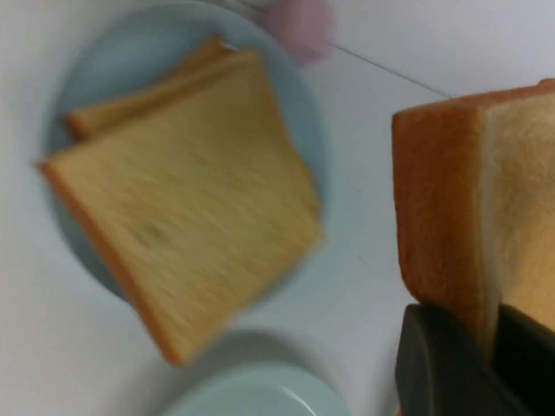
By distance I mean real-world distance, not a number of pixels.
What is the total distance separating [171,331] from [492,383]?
0.151 metres

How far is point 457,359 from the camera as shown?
95mm

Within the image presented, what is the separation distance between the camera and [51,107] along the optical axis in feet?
0.821

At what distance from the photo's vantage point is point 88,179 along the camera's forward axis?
20.2 cm

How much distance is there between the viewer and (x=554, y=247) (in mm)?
115

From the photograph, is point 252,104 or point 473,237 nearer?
point 473,237

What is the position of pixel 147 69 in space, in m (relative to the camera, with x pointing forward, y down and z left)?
(0.272, -0.073, 0.068)

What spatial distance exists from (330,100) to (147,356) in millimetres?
216

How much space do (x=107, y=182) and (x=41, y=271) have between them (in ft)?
0.226

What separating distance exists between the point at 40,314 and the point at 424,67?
0.342 metres

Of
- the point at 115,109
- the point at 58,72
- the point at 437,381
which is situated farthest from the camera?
the point at 58,72

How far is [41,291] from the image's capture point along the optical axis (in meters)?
0.242

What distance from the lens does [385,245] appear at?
1.330ft

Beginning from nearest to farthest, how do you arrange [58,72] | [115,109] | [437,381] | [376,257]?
[437,381] < [115,109] < [58,72] < [376,257]

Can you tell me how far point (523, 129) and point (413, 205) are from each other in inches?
0.95

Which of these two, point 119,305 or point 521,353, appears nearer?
point 521,353

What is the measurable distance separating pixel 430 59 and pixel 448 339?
0.362 m

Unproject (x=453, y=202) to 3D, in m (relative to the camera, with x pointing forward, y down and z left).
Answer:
(0.098, -0.001, -0.032)

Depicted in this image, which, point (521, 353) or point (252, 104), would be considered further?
point (252, 104)

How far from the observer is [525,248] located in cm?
10.7

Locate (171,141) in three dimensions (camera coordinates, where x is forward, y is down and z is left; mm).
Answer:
(230, -29, 47)

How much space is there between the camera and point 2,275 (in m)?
0.232

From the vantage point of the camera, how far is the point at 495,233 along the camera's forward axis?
9.9cm
